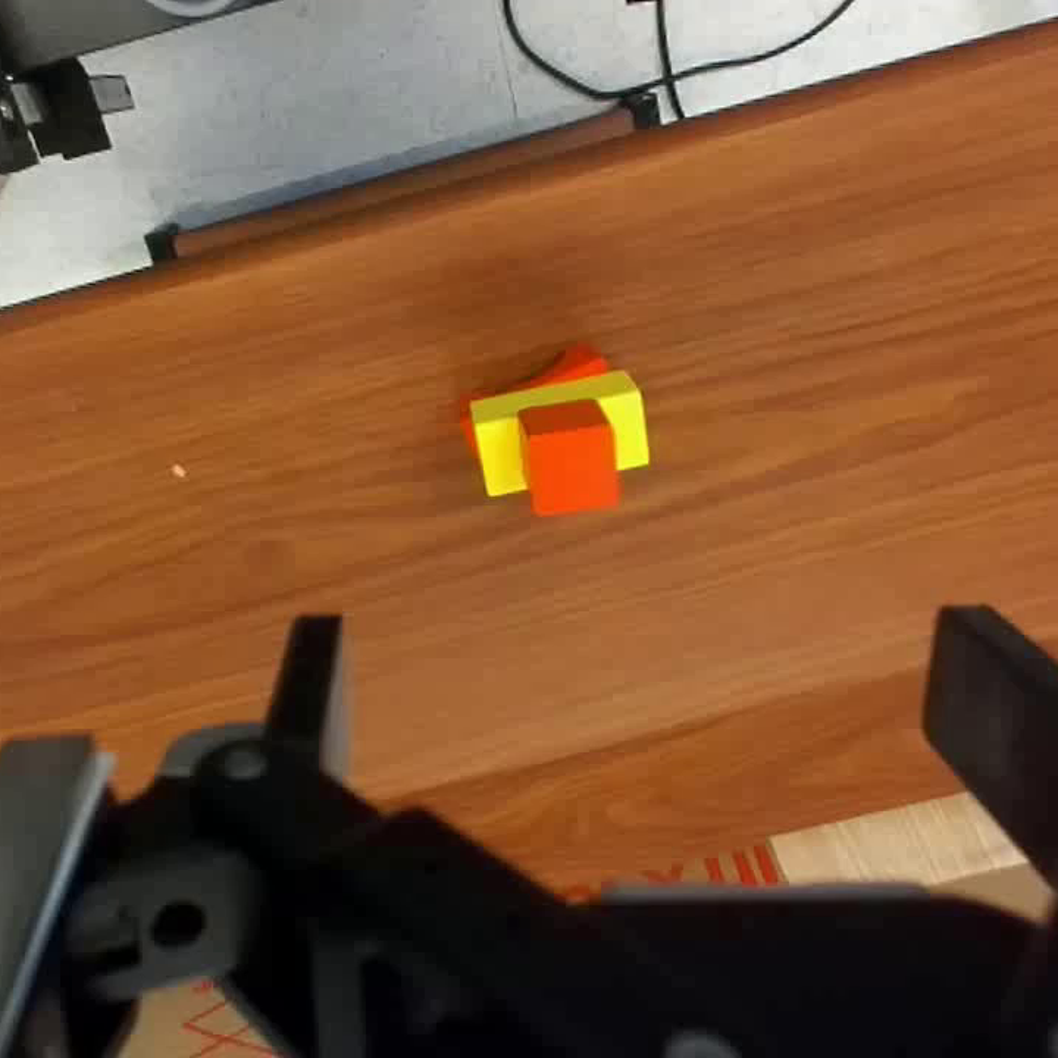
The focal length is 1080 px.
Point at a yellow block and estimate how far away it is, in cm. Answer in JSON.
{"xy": [613, 391], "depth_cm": 38.9}
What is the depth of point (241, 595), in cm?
47.2
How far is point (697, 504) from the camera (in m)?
0.464
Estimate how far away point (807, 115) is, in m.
0.402
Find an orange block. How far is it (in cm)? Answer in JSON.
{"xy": [567, 443], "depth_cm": 36.3}
